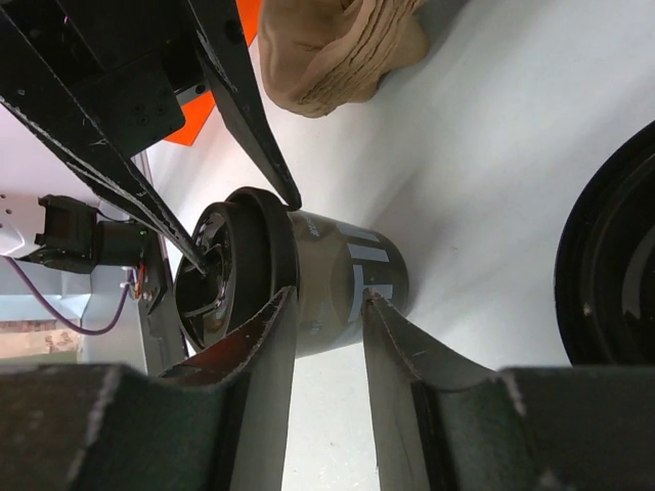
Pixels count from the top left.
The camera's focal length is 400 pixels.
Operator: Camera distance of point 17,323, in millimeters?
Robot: 841 mm
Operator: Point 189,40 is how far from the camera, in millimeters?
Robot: 187 mm
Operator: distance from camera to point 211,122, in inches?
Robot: 18 in
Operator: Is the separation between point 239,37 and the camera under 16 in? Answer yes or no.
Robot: yes
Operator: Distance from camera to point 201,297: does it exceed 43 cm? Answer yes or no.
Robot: no
